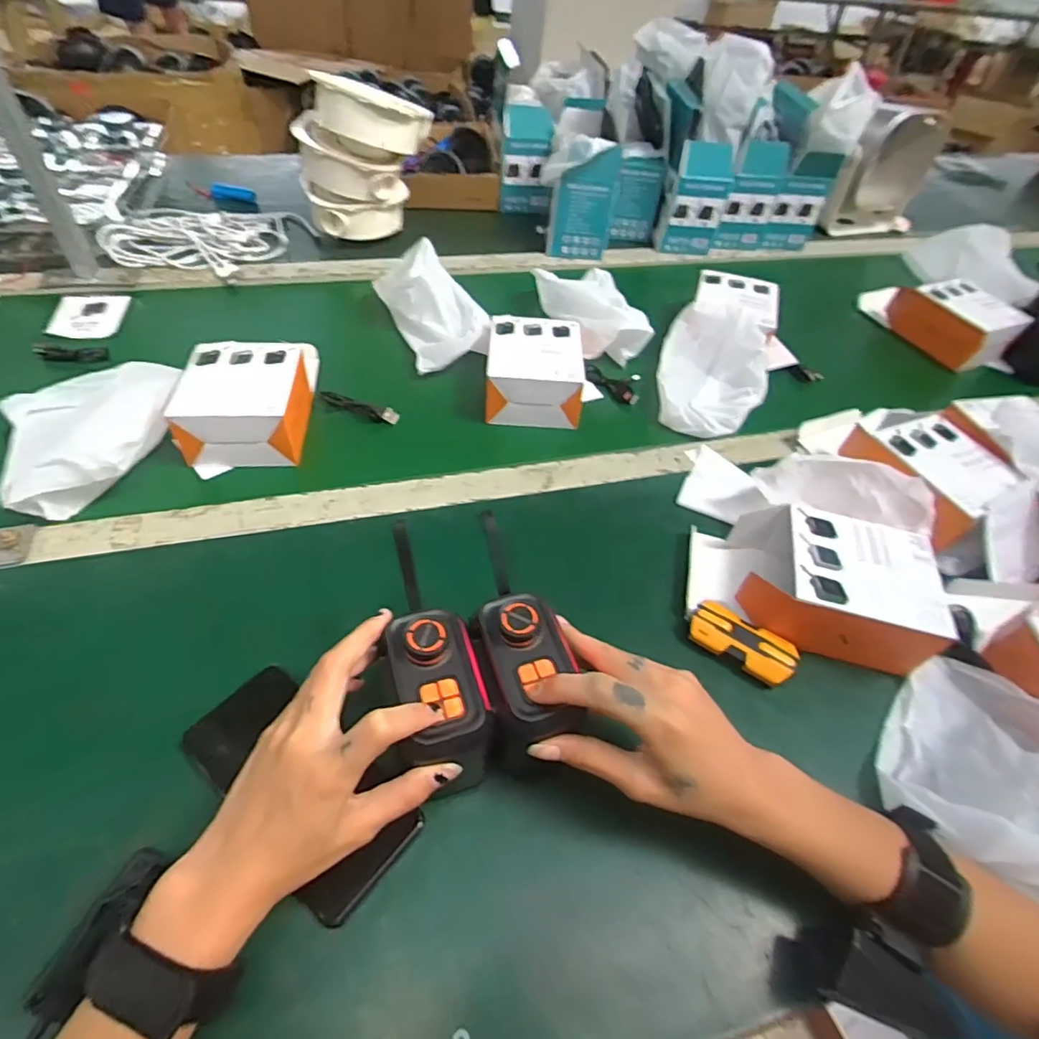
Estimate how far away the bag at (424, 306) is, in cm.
66.5
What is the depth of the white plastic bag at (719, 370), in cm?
64.2
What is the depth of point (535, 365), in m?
0.58
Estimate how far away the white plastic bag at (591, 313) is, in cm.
70.9
